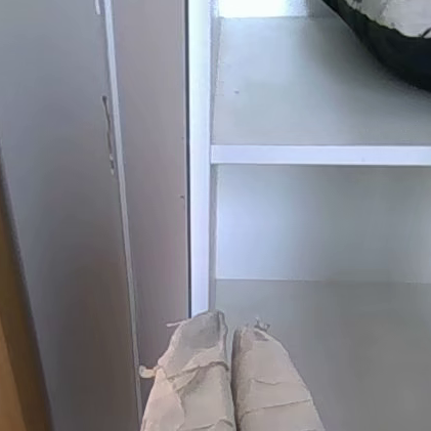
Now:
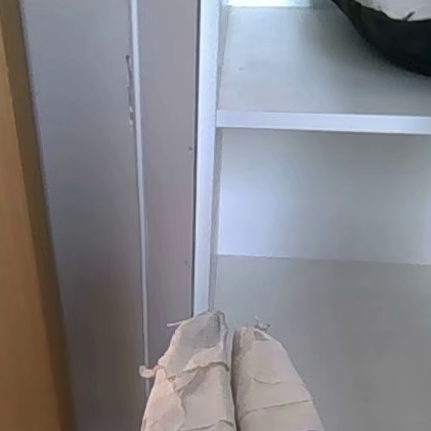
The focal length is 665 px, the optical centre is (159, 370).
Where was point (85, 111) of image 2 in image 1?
[58, 162]
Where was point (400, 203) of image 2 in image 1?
[409, 221]
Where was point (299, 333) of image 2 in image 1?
[305, 366]
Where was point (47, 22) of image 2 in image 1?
[8, 62]
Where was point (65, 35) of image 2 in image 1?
[30, 76]
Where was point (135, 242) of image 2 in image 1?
[123, 304]
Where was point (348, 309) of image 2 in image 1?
[357, 337]
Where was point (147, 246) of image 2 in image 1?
[137, 307]
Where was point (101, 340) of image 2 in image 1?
[90, 407]
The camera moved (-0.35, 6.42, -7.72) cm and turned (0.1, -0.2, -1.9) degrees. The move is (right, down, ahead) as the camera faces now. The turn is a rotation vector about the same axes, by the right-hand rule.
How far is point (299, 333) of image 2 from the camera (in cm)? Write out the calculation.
Match in image 1: (305, 366)
Lens distortion: small
Without the rotation = (305, 366) rotated by (-0.1, 0.2, 1.9) degrees = (307, 372)
Shift in y = 372 − 333 = 39 px
Pixels from centre = 372 − 370 = 2 px
Depth = (focal length × move down − pixels from centre × move ahead) / shift = (665 × 6.42 − 2 × (-7.72)) / 39 = (4269.3 − (-15.44)) / 39 = 4284.74 / 39 = 109.9 cm
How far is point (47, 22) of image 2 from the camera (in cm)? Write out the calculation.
Match in image 1: (8, 62)
Lens distortion: too large to triangulate
Depth ≈ 49.2 cm
